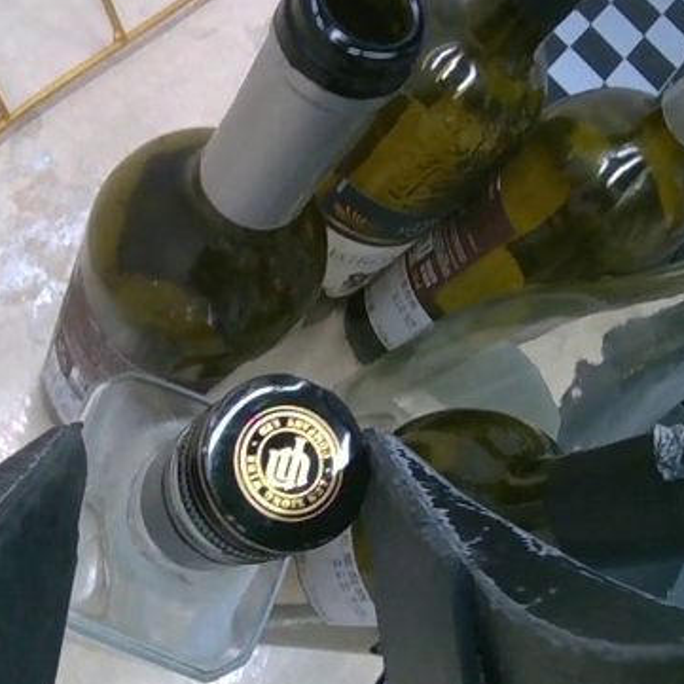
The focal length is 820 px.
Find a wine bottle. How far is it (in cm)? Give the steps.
Position in the image: (199, 266)
Edge pixels: (163, 135), (319, 284)
Size in the image = √((319 − 163)² + (284 − 135)²) = 216 px
True size ≈ 6.2 cm
Depth = focal length × true size ÷ size in the image = 820 × 6.2 ÷ 216 = 23.5 cm
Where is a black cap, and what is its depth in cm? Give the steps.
Position in the image: (254, 487)
Edge pixels: (227, 393), (276, 558)
Size in the image = √((276 − 227)² + (558 − 393)²) = 172 px
True size ≈ 2.6 cm
Depth = focal length × true size ÷ size in the image = 820 × 2.6 ÷ 172 = 12.4 cm
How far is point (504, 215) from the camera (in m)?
0.32
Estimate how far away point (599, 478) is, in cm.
17.2
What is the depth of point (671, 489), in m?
0.15
